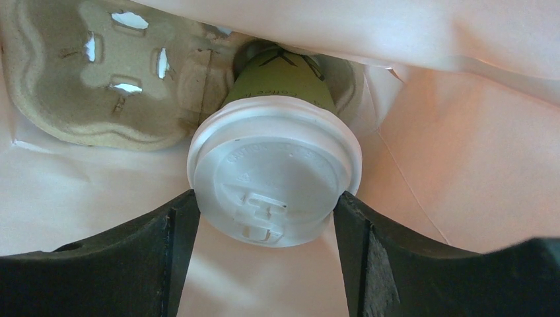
**Question:** How far does the camera sit from the white-lidded cup at <274, 178>? Answer in millimetres.
**Answer:** 127 millimeters

**Question:** camera to pixel <20, 163> distance pls
Answer in millimetres.
**Answer:** 215 millimeters

**Question:** ok so pixel <40, 166> and pixel <304, 236>, which one is further away from the camera in this shot
**Answer:** pixel <40, 166>

**Question:** what is distance between pixel <329, 209> and pixel <277, 175>
Answer in millimetres.
**Answer:** 32 millimeters

**Question:** Range to pixel <277, 175>? Answer in millimetres.
**Answer:** 126 millimeters

**Question:** Pixel <20, 163> to pixel <304, 236>, how far? Answer in millimetres.
**Answer:** 223 millimeters

**Question:** Would pixel <329, 209> be farther from the viewpoint than pixel <172, 246>?
**Answer:** yep

